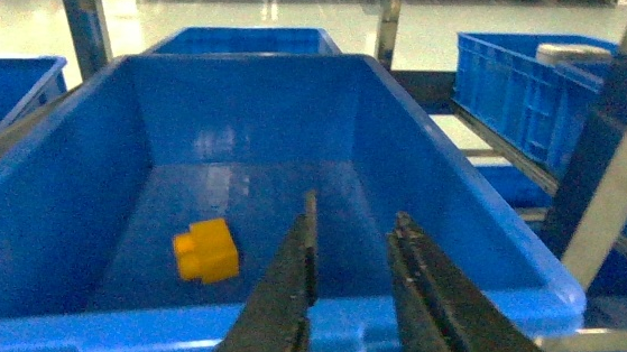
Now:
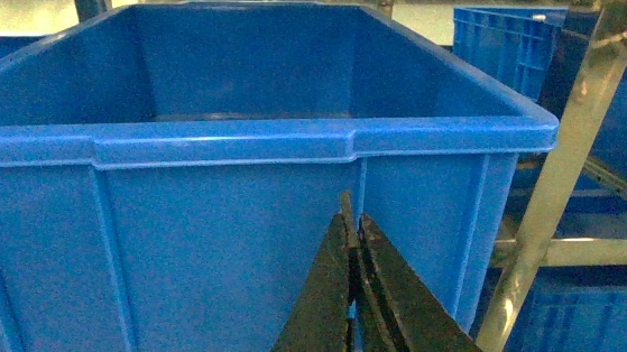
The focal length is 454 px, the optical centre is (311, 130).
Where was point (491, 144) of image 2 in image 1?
hidden
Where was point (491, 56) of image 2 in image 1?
[497, 92]
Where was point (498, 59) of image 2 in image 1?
[504, 97]
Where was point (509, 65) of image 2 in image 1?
[516, 106]
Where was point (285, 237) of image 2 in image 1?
out of view
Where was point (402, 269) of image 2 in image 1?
on the gripper
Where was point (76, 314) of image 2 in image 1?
out of view
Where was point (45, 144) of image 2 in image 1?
out of view
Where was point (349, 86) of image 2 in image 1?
[352, 137]
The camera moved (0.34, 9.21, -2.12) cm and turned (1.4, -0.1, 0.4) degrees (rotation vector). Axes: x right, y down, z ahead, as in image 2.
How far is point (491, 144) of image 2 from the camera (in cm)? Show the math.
Same point in image 1: hidden, so can't triangulate
Depth ≈ 23.2 cm
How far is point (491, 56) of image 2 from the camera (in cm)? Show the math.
Same point in image 1: (497, 92)
Lens distortion: small
Corrected for the turn = (497, 92) rotated by (-1.4, 0.1, -0.4) degrees = (497, 102)
Shift in y = 102 - 56 = 46 px
Pixels from centre = 102 - 130 = -28 px
Depth = (focal length × move down - pixels from centre × move ahead) / shift = (454 × 9.21 - (-28) × (-2.12)) / 46 = (4181.34 - 59.36) / 46 = 4121.98 / 46 = 89.6 cm
